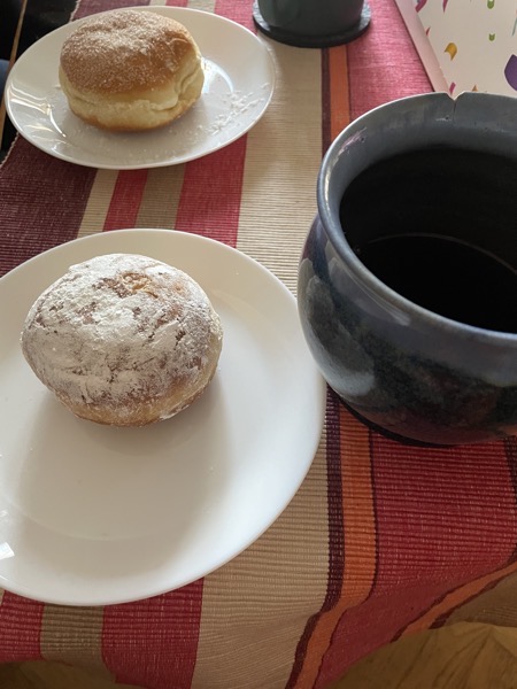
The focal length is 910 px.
Estimate the distance between the camera and the golden brown donut at (124, 339). -> ~15.7 inches.
Looking at the golden brown donut at (124, 339), how wide is it? -> ~3.5 inches.
